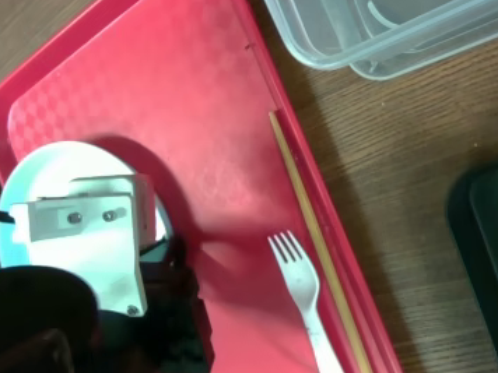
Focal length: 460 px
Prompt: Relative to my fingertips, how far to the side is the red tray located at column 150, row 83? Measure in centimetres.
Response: left by 11

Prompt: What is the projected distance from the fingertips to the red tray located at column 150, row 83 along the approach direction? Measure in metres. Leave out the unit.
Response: 0.28

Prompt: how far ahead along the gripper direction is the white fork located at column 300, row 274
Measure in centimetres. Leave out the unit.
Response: 19

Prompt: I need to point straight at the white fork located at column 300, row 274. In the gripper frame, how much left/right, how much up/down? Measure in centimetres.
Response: right by 1, down by 11

